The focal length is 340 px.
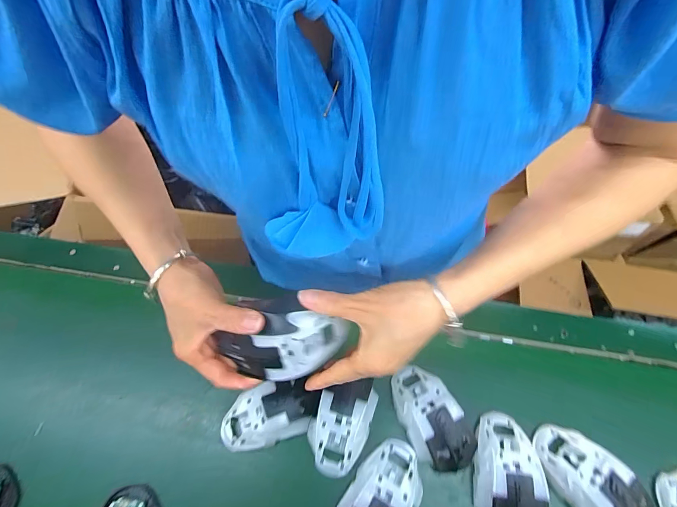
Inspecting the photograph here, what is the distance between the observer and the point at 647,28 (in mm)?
127

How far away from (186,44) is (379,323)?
8.10 inches

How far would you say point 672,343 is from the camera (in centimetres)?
42.8

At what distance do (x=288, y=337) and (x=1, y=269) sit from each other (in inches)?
21.18

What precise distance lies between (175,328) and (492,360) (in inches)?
25.47

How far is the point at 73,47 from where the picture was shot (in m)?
0.150

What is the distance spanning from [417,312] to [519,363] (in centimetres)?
56.1

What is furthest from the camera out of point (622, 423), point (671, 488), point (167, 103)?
point (622, 423)

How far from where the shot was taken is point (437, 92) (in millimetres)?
142

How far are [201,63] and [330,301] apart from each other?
0.592 feet

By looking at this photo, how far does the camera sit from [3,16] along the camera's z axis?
0.490ft

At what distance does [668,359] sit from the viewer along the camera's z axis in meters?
0.416

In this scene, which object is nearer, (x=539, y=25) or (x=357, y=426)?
(x=539, y=25)

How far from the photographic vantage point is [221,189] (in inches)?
8.23

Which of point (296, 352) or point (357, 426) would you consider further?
point (357, 426)

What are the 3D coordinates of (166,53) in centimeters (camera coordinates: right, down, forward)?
(-7.4, -8.6, 14.5)

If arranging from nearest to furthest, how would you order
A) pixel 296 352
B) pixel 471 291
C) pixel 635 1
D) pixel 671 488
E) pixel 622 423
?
pixel 635 1
pixel 471 291
pixel 296 352
pixel 671 488
pixel 622 423

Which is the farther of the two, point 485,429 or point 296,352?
point 485,429

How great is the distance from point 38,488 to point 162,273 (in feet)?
1.013

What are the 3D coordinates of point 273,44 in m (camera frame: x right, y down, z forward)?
(-0.028, -0.090, 0.144)

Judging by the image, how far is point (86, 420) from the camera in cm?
41.2

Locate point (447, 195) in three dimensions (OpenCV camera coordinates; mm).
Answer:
(64, -34, 197)

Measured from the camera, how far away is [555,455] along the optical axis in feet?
1.168
